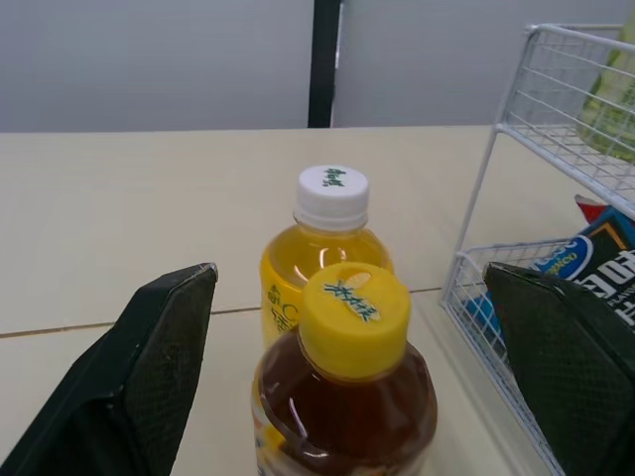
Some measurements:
Prompt: Does the white cap at column 331, row 198 come in wider than 2 inches?
Options: Yes | No
Response: No

Prompt: In this wrist-camera image, is the white cap at column 331, row 198 closer to the camera than the brown bottle or farther from it?
Options: closer | farther
Response: farther

Prompt: On screen, is the brown bottle positioned down or up compared with the white cap at column 331, row 198?
Options: up | down
Response: down

